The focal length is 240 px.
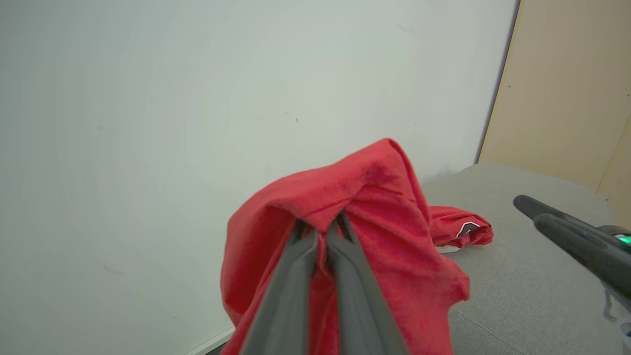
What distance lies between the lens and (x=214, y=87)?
16.87 inches

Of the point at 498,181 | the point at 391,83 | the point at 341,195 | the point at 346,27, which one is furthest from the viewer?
the point at 498,181

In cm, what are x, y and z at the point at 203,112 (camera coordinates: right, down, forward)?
(-20.3, -13.9, 43.0)

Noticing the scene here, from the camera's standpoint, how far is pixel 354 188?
0.099 meters

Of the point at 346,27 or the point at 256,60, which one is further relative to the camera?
the point at 346,27

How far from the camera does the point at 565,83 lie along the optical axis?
1.151m

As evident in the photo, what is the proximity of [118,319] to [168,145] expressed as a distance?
347 mm

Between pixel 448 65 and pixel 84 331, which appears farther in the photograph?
pixel 448 65

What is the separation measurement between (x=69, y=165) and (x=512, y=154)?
1.897m

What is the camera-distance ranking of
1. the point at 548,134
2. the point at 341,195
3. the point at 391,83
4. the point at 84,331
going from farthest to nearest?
the point at 548,134
the point at 391,83
the point at 84,331
the point at 341,195

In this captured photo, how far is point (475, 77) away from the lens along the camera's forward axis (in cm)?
115.9

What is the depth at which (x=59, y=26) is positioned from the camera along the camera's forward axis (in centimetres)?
28.1

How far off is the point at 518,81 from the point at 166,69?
1719mm

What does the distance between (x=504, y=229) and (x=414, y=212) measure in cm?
62.9

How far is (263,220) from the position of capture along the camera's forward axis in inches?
3.92

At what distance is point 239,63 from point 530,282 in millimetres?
678

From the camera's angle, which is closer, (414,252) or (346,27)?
(414,252)

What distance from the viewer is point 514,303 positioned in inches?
15.63

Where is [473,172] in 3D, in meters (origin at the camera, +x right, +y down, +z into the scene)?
(0.630, -0.064, 0.951)

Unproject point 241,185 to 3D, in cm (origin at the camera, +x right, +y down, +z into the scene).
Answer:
(-16.3, -0.8, 52.5)

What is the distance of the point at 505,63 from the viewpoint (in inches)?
54.67

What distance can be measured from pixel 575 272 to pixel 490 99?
128.3 cm

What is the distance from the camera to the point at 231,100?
0.455 m
